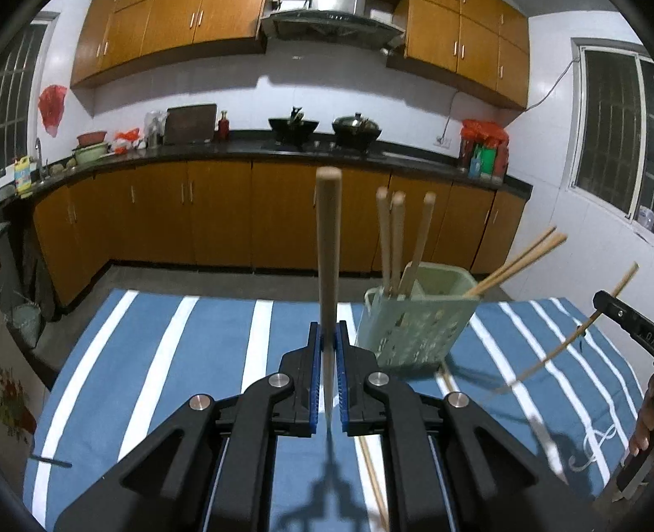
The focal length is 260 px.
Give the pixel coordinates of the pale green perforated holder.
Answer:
(417, 328)

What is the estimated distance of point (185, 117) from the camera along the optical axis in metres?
1.44

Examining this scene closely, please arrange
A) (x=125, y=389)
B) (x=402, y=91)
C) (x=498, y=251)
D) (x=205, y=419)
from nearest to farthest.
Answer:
1. (x=205, y=419)
2. (x=125, y=389)
3. (x=402, y=91)
4. (x=498, y=251)

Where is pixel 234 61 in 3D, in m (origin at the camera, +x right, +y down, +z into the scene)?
(-0.665, -1.462, 1.325)

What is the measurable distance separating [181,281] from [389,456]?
1665 millimetres

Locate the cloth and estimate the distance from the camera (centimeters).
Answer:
(300, 473), 19.5 centimeters

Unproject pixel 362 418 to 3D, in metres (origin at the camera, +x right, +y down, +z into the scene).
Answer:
(0.010, 0.044, 0.065)

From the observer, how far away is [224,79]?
4.553 ft

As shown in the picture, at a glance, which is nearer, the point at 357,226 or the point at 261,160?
the point at 261,160

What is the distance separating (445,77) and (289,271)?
180.5cm

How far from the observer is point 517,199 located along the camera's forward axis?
1.47 m

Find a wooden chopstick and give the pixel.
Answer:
[328, 261]

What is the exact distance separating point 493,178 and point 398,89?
1029 millimetres

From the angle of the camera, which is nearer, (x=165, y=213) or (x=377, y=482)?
(x=377, y=482)

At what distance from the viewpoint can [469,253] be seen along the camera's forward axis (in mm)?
1665

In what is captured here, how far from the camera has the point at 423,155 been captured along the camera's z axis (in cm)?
180.2

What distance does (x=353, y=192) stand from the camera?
137.3 centimetres

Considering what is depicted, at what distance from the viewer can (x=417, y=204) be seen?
144.4cm

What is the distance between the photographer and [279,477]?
0.19m

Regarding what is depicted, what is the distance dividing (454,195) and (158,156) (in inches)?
70.34
